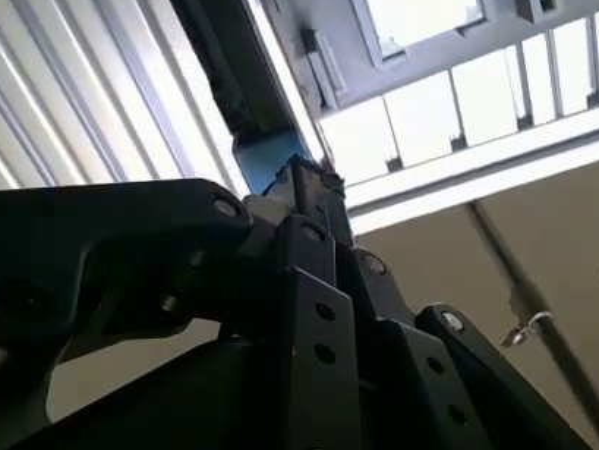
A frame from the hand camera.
Q1. Which one's further back, the spot at x=144, y=392 or the disk at x=213, y=5?
A1. The disk at x=213, y=5 is more distant.

Q2. Checking: how far is the spot at x=65, y=342 from my camera right now?
A2. Roughly 71 mm from the viewpoint.

Q3. Quick one: depth of the spot at x=103, y=170?
A3. Roughly 345 mm from the viewpoint.

Q4. distance from camera to the spot at x=0, y=85?
A4. It's about 314 mm away.

Q5. Pick the farther one: the spot at x=478, y=9 or the spot at x=208, y=60.
A5. My answer is the spot at x=478, y=9.

